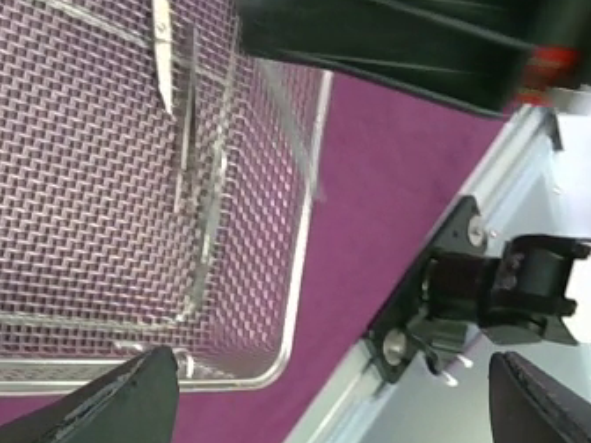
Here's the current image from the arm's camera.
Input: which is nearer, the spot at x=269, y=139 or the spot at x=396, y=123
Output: spot at x=269, y=139
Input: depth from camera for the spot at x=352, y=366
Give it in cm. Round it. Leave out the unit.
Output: 55
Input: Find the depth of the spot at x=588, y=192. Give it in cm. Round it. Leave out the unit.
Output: 83
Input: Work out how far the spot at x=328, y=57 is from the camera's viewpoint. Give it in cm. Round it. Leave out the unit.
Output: 20
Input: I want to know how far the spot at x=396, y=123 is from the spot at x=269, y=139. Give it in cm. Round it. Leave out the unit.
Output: 17
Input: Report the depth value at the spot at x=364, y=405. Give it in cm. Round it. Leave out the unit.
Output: 57
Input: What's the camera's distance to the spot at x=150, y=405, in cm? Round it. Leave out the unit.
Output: 13
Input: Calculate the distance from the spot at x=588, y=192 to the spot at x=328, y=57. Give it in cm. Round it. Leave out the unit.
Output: 72
